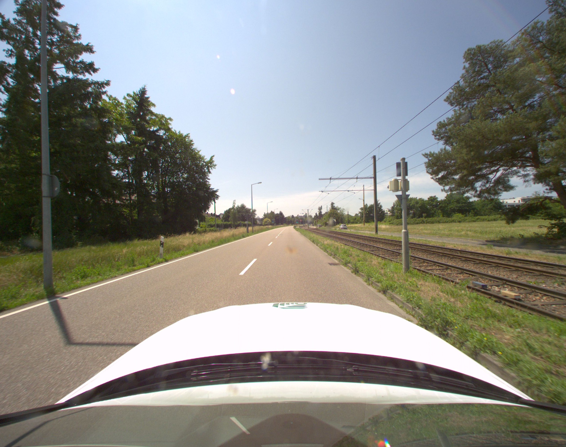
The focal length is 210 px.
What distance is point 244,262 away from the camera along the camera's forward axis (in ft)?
28.6

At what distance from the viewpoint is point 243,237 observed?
25834mm

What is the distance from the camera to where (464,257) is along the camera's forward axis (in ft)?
33.0

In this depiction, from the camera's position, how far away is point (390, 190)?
20.1ft

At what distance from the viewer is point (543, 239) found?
15.4 m

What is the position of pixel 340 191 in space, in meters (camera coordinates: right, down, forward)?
(6.98, -3.97, 27.40)

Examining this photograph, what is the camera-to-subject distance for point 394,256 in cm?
1176

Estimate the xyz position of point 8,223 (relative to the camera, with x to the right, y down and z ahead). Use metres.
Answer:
(-28.70, 0.09, 21.84)

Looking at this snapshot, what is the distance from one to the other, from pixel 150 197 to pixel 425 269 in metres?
31.1

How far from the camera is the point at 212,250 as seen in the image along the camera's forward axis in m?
13.2

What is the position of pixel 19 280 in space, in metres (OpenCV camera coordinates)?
(-7.12, 1.53, 5.64)

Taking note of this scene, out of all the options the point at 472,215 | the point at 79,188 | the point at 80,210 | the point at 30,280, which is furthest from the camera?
the point at 472,215

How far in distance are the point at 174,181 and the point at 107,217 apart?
36.8ft

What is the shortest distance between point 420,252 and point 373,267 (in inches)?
304

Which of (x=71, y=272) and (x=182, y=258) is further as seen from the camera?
(x=182, y=258)

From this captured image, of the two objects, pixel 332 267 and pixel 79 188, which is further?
pixel 79 188

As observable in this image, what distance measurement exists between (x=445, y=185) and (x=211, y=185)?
104 feet

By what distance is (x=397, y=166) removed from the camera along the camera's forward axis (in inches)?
240

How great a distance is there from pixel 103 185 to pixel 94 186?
4.06 m

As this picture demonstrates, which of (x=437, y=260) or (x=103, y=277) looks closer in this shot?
(x=103, y=277)

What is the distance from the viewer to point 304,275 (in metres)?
6.32

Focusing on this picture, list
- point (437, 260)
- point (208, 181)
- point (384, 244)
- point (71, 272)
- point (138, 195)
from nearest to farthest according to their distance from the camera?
point (71, 272)
point (437, 260)
point (384, 244)
point (138, 195)
point (208, 181)

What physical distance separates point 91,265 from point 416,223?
76.5m
